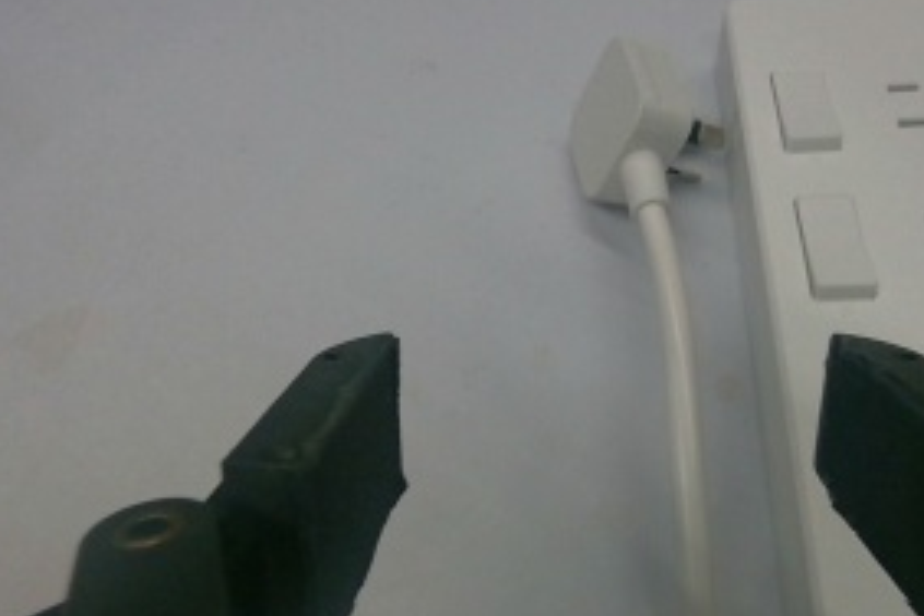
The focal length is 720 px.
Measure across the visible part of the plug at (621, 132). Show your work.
True size ~ 3.8 cm
Endpoints: (574, 167), (684, 89)
Size in pixels = sqrt((684 - 574)**2 + (167 - 89)**2) = 135 px
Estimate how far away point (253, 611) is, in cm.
6.9
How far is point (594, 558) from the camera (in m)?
0.160
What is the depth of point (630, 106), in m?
0.181
